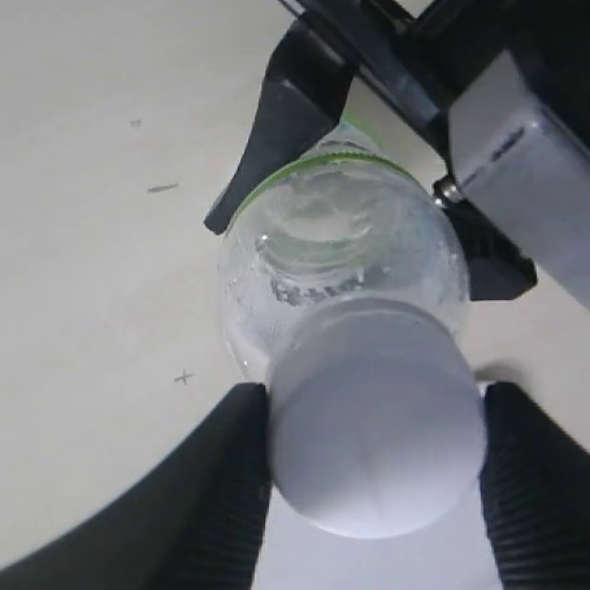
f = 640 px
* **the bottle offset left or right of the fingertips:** Left by 0.007 metres
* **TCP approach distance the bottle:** 0.025 metres
